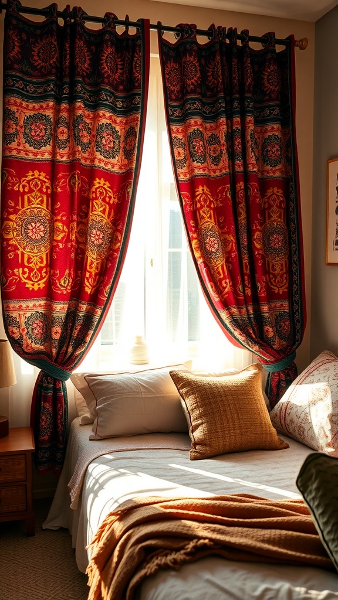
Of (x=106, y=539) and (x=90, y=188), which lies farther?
(x=90, y=188)

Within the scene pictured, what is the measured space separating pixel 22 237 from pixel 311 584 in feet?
7.04

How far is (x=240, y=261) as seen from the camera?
3.21 m

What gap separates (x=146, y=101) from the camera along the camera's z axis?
118 inches

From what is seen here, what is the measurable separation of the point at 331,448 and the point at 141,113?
205 centimetres

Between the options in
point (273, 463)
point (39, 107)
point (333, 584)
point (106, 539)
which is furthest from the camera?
point (39, 107)

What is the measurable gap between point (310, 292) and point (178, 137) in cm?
134

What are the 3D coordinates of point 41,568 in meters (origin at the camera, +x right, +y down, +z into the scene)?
(-0.60, 1.26, 2.48)

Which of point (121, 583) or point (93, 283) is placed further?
point (93, 283)

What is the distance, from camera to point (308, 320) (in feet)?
11.6

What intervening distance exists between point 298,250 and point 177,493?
1824 millimetres

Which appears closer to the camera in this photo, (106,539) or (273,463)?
(106,539)

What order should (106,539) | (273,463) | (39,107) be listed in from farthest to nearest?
(39,107), (273,463), (106,539)

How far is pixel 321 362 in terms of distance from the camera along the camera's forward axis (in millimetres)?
2963

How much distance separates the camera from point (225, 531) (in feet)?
5.36

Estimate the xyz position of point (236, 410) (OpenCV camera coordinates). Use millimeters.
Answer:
(329, 541, 2584)

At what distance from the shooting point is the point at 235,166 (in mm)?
3135

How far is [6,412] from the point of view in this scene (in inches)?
119

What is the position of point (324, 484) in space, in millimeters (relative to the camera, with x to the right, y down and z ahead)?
(419, 498, 1420)

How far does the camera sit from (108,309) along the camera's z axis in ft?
9.87

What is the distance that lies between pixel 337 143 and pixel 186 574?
8.51 feet

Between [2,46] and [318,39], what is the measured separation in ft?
6.44

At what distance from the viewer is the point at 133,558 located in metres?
1.59
